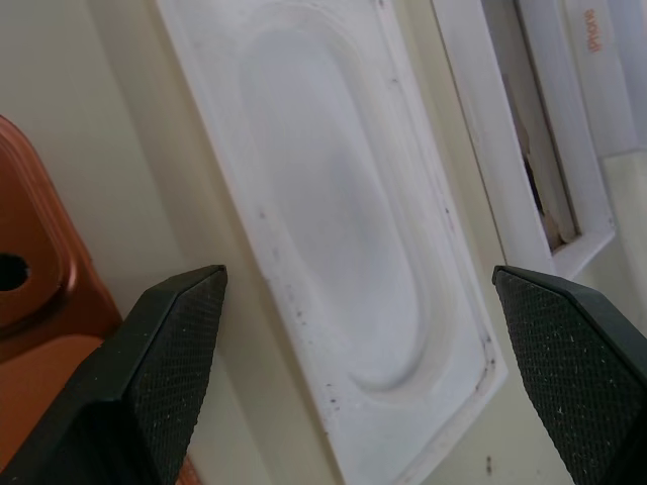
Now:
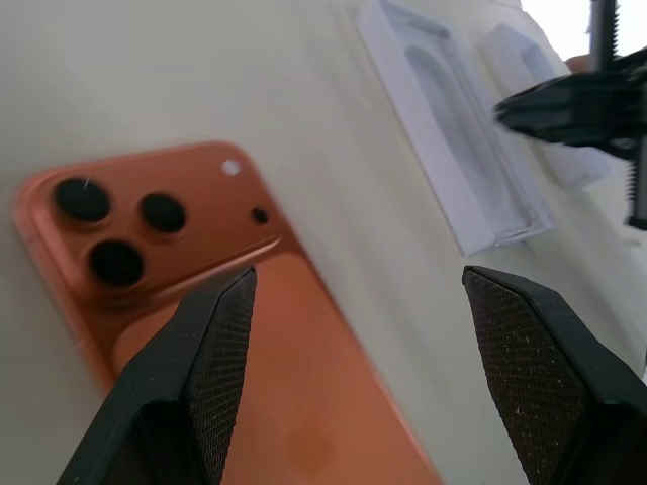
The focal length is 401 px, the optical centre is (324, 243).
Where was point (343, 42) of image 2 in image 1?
out of view
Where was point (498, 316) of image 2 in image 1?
on the gripper
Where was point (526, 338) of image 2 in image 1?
on the gripper
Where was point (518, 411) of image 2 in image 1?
on the gripper
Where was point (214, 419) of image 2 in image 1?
on the gripper
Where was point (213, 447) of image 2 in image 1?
on the gripper
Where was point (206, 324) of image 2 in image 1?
on the gripper
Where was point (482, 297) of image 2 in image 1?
on the gripper
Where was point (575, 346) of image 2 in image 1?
on the gripper
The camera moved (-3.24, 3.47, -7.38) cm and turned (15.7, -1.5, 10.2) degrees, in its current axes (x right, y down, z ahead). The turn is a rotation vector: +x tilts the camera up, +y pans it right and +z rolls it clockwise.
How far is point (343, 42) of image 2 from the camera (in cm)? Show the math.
In image 1: out of view, so can't triangulate
Estimated depth ≈ 24.8 cm
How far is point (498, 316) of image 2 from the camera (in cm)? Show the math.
In image 1: it moves with the camera, so can't triangulate
Estimated depth ≈ 8.5 cm
